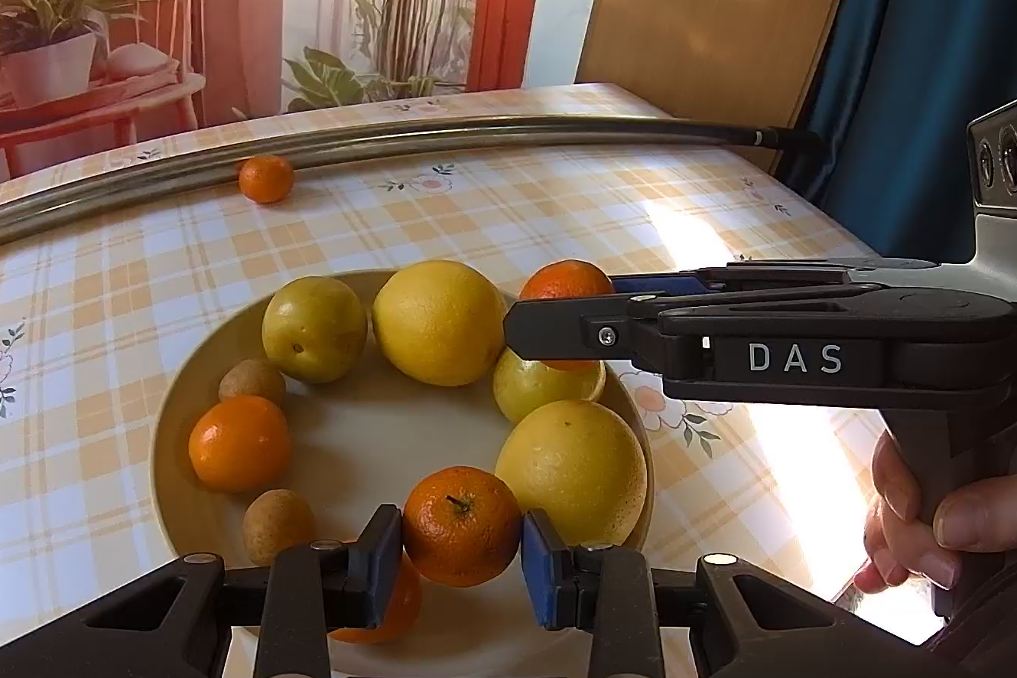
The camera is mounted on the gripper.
[request] Planning a pinch grasp: is the green-yellow fruit narrower than the 1.8 cm finger gap? Write 1 for yes and 0 for no.
[reply] 0
[request] What's the 3D distance the long metal pole located at x=393, y=147 to the beige plate located at x=385, y=441?
[reply] 27.0 cm
[request] How far does the stemmed mandarin located at x=462, y=526 sit from the green-yellow fruit located at x=314, y=329?
[reply] 12.1 cm
[request] Is the stemmed mandarin nearer the camera than the checked tablecloth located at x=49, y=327, or is it the reverse?
[reply] the stemmed mandarin
[request] Which sits further from the lens, the long metal pole or the green-yellow fruit?
[reply] the long metal pole
[request] How far from the camera would you say the beige plate is?
[reply] 23.4 cm
